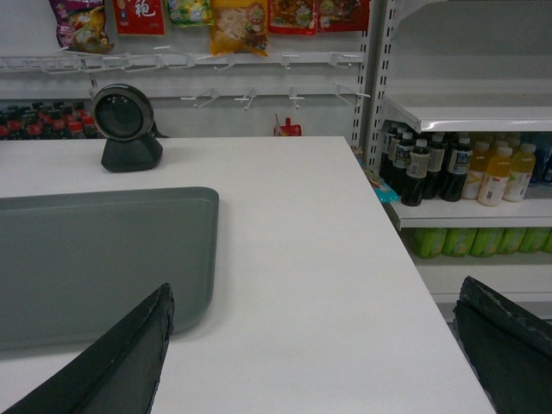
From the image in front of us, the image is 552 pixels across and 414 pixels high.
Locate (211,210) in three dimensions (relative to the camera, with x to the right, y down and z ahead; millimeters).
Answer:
(-91, -4, 462)

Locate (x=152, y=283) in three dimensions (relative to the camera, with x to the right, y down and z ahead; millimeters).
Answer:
(-127, 69, 344)

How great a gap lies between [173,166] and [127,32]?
69.7 centimetres

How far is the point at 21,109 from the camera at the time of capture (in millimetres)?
1098

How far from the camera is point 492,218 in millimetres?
1048

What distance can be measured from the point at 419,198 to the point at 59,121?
3.771 ft

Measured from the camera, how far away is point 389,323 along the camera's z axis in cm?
30.7

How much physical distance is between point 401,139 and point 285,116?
406 mm

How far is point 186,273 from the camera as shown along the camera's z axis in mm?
355

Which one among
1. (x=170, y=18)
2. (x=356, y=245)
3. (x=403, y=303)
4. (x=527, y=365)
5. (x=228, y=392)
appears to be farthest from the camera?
(x=170, y=18)

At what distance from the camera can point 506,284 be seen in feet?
3.828

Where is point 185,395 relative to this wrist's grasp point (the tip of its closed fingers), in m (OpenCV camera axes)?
(-0.077, 0.108, 0.147)

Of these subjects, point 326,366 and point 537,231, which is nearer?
point 326,366

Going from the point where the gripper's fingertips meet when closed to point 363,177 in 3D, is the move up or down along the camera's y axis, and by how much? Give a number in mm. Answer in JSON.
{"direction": "up", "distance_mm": 84}

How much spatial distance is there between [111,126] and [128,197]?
0.530 feet

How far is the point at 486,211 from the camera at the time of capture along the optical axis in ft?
3.532

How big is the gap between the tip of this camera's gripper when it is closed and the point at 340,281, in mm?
263

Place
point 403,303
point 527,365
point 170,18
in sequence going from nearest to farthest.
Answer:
point 527,365 < point 403,303 < point 170,18

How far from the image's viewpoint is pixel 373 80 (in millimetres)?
1202

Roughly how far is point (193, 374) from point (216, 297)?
0.268 feet

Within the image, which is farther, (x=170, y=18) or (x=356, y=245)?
(x=170, y=18)

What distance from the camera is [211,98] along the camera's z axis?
1.186 metres

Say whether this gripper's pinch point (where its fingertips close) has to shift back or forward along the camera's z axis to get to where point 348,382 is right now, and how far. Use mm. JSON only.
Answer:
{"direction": "forward", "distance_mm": 156}

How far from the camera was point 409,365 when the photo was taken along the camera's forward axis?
0.270 metres

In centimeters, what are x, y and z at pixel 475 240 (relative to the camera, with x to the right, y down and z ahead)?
(72.3, 9.7, 126.6)

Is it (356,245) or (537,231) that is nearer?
(356,245)

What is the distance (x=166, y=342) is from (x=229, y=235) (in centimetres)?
33.0
